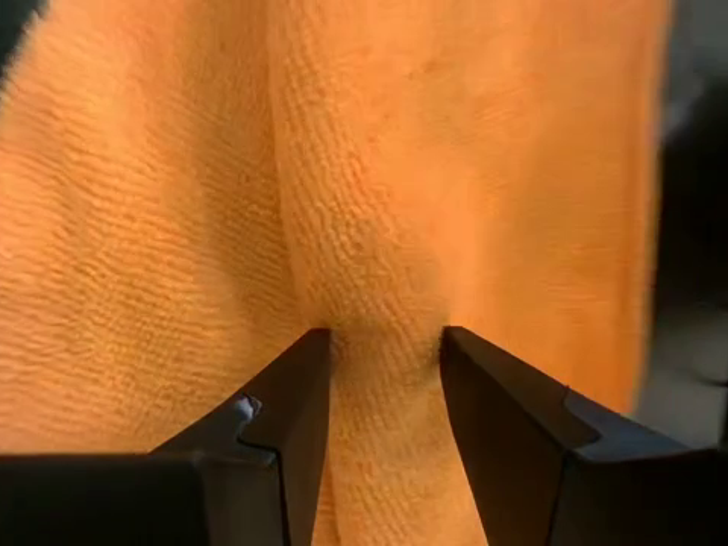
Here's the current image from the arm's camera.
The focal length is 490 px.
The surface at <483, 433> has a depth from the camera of 3.4 inches.
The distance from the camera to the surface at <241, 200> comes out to 4.2 inches.
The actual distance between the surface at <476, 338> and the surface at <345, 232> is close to 1.3 inches.
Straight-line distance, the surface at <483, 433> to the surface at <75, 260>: 3.3 inches.
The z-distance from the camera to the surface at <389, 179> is 4.0 inches.
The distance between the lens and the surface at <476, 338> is 3.9 inches.
